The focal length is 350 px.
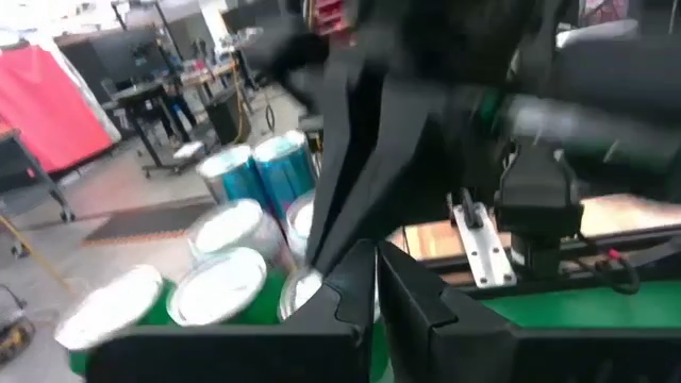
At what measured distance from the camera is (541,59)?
9.3cm

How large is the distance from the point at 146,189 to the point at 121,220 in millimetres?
568

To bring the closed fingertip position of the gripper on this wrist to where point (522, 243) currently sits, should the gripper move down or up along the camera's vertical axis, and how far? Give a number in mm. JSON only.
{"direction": "down", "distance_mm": 42}

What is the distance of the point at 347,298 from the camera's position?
0.067m

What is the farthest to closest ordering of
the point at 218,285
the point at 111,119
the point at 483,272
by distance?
the point at 111,119
the point at 483,272
the point at 218,285

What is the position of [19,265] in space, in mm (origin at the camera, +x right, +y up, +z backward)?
(-2725, -597, -2869)

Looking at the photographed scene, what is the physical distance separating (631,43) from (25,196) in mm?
4520

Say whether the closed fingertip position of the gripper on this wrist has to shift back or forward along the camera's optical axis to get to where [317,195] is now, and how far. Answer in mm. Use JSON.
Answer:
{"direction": "forward", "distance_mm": 29}

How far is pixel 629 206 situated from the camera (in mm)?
508

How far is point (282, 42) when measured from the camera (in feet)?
0.502

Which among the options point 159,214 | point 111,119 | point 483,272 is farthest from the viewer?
point 111,119

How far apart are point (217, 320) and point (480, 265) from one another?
403 millimetres

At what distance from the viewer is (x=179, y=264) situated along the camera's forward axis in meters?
2.242

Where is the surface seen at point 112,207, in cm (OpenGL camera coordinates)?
(-227.4, -13.2, -335.6)

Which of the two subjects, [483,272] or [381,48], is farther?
[483,272]

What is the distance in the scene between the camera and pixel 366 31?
13.9cm

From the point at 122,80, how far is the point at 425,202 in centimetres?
388.1

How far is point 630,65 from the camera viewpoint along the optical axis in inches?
2.96

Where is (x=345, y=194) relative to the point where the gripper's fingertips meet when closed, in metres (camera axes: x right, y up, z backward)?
(-0.009, 0.019, -0.026)

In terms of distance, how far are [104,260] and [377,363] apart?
303.0cm

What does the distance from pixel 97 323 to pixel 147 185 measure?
400.2cm

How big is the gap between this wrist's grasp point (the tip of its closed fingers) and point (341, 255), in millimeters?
21

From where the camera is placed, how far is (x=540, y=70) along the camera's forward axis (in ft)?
0.311

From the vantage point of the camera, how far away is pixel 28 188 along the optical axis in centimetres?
338.9

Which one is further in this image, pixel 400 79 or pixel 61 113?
pixel 61 113

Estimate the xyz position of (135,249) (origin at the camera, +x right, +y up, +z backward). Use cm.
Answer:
(-155.7, -41.2, -256.0)

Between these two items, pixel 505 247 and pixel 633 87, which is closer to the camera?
pixel 633 87
